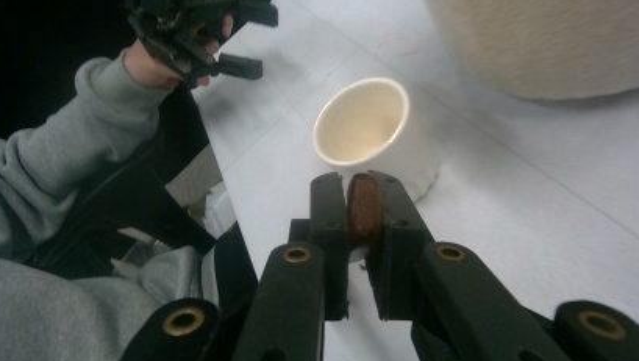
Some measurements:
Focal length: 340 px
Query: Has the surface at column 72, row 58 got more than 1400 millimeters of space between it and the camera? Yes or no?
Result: No.
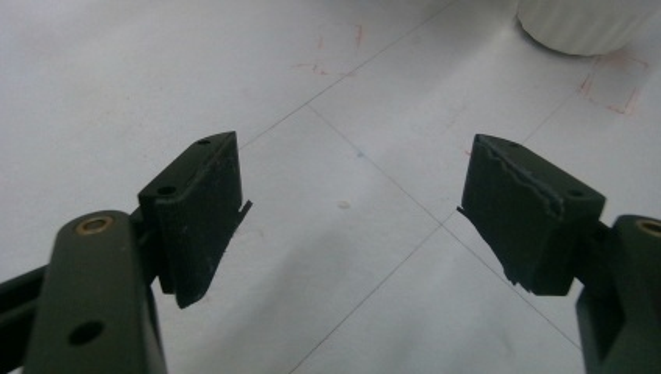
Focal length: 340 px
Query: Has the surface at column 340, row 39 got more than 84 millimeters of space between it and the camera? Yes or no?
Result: Yes.
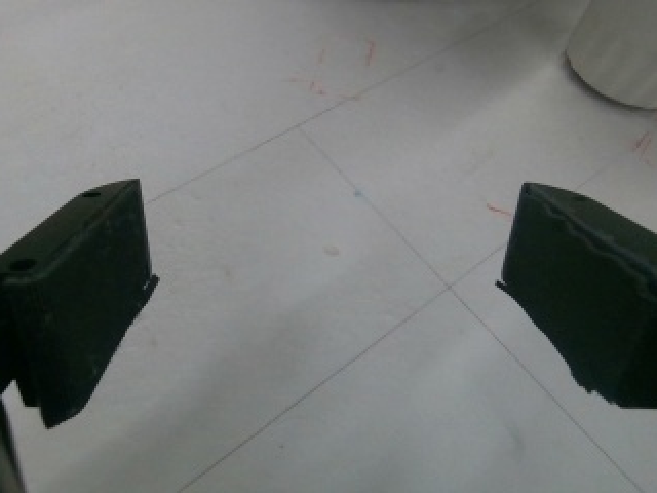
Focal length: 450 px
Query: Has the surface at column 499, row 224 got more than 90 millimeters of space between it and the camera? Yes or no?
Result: Yes.
